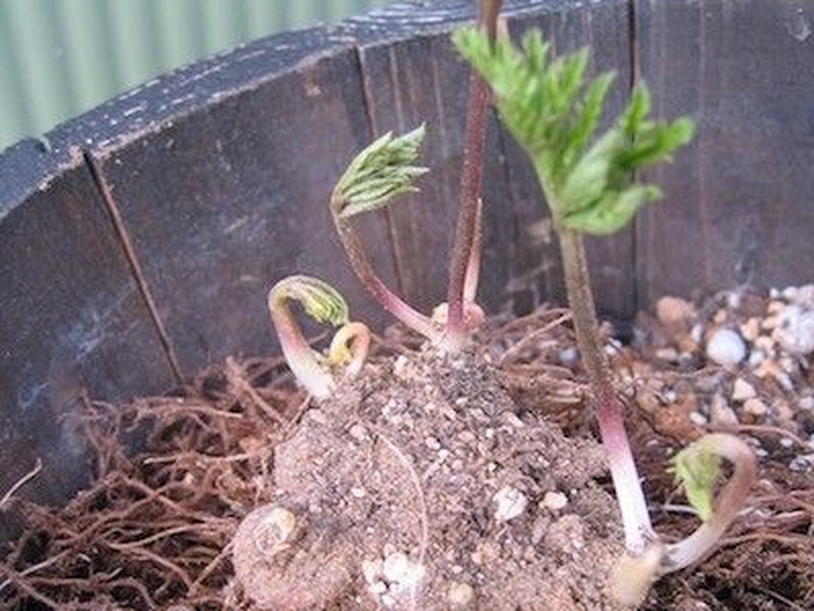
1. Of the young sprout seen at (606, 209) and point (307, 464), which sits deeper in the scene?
Looks like point (307, 464).
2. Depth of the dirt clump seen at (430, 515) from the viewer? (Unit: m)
Maybe 0.43 metres.
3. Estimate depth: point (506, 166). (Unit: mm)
Around 538 millimetres.
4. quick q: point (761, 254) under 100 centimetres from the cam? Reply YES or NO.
YES.
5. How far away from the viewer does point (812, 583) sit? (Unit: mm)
I'd estimate 456 millimetres.
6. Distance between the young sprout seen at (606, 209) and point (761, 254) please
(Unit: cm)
I get 22 centimetres.
